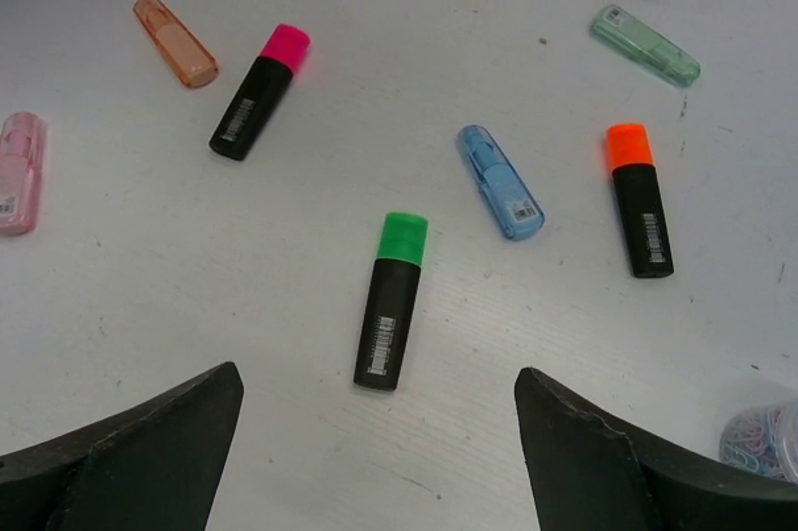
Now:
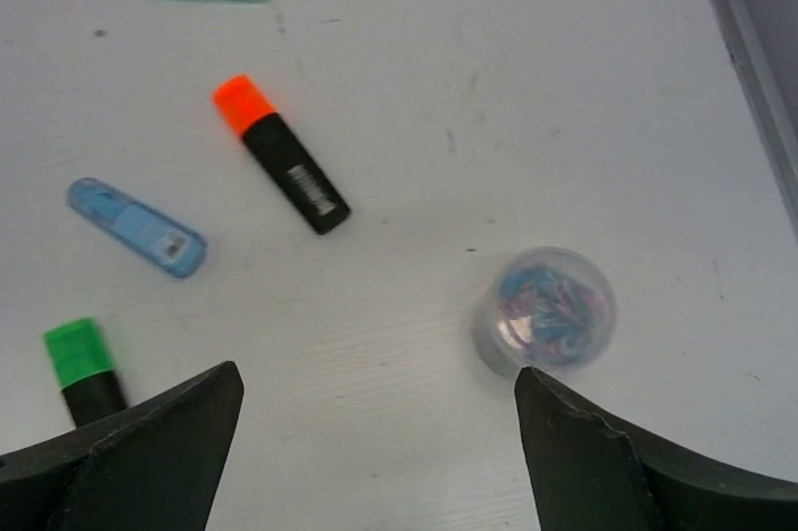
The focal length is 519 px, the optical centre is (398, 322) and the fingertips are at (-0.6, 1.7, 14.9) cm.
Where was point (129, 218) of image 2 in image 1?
[499, 173]
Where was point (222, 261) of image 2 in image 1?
[545, 247]
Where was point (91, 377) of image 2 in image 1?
[403, 262]
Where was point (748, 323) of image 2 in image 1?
out of view
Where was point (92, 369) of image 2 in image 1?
[407, 257]
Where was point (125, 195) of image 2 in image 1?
[504, 156]
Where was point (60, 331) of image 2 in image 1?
[401, 216]
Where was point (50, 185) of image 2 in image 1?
[447, 119]
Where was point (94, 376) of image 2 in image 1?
[406, 262]
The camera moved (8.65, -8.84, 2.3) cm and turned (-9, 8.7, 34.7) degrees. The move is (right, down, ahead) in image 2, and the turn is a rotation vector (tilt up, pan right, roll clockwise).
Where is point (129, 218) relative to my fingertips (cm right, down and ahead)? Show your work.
Match in image 1: (499, 173)
Lens distortion: small
Without the rotation = (499, 173) rotated by (9, -8.7, -34.7) degrees = (294, 75)
Shift in x = 294 - 129 = 165 px
Pixels from centre = 294 - 398 = -104 px
Depth = (focal length · move right - pixels from centre · move ahead) / shift = (519 · 8.65 - (-104) · 2.3) / 165 = (4489.35 - (-239.2)) / 165 = 4728.55 / 165 = 28.7 cm
Right of the camera ≈ -15.1 cm
Down from the camera ≈ -5.9 cm
From the fingertips = (right, down, depth) - fingertips = (-15.1, -5.9, 28.7) - (-0.6, 1.7, 14.9) = (-14.5, -7.6, 13.8) cm
Between the fingers? no
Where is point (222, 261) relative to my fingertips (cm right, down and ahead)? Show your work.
Match in image 1: (545, 247)
Lens distortion: small
Without the rotation = (545, 247) rotated by (9, -8.7, -34.7) degrees = (378, 119)
Shift in x = 378 - 222 = 156 px
Pixels from centre = 378 - 398 = -20 px
Depth = (focal length · move right - pixels from centre · move ahead) / shift = (519 · 8.65 - (-20) · 2.3) / 156 = (4489.35 - (-46)) / 156 = 4535.35 / 156 = 29.1 cm
Right of the camera ≈ -10.0 cm
Down from the camera ≈ -3.5 cm
From the fingertips = (right, down, depth) - fingertips = (-10.0, -3.5, 29.1) - (-0.6, 1.7, 14.9) = (-9.4, -5.2, 14.2) cm
Between the fingers? no
